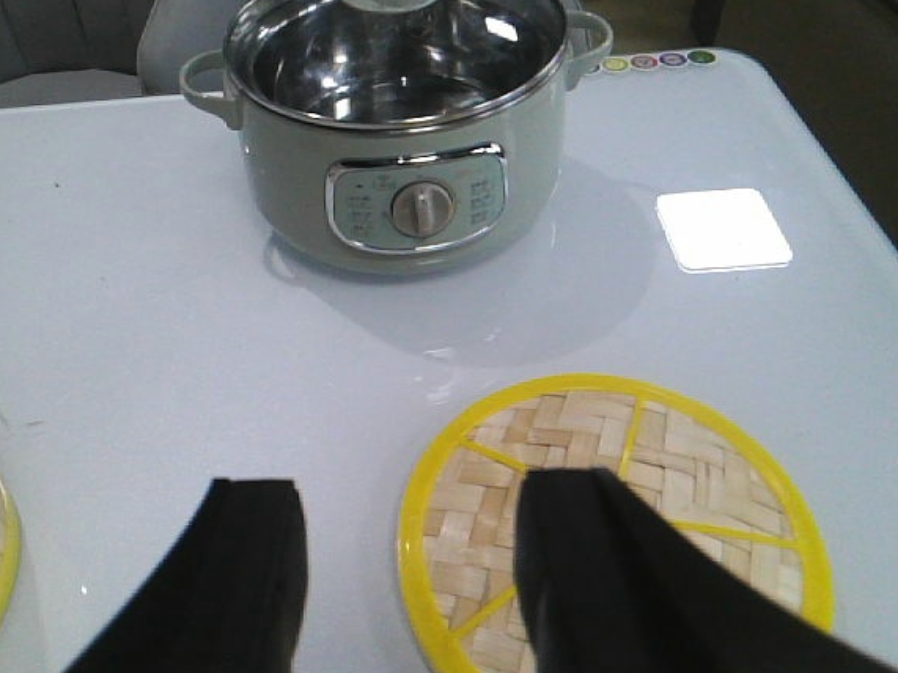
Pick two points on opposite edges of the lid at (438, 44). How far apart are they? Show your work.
Real size ≈ 23.3 cm
Endpoints: (225, 44), (565, 44)
Size in the image = 565 − 225 = 340 px
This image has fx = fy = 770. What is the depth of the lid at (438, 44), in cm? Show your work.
Distance from the camera = focal length × real size ÷ size in the image = 770 × 23.3 ÷ 340 = 52.8 cm
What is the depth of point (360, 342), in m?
0.541
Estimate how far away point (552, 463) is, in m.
0.430
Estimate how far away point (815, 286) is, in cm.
55.2
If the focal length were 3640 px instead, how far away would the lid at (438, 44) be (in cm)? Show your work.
Distance from the camera = focal length × real size ÷ size in the image = 3640 × 23.3 ÷ 340 = 249.4 cm
